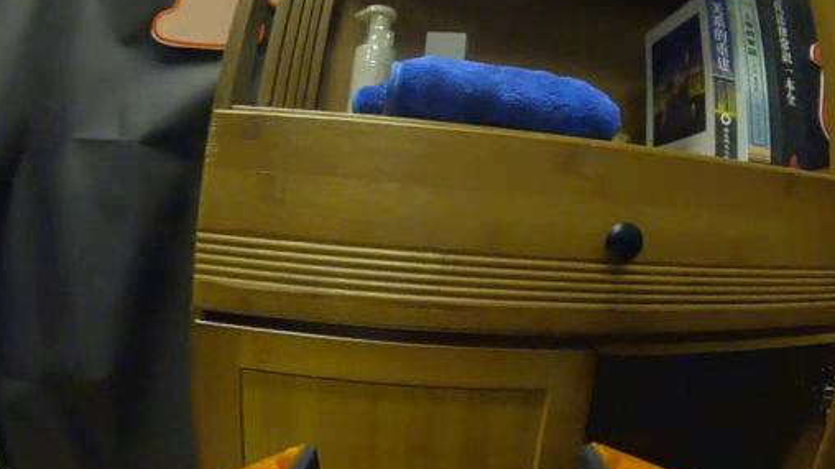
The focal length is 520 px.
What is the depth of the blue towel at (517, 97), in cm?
37.9
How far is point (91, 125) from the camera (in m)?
0.567
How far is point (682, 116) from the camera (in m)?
0.561
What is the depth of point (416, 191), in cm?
31.0
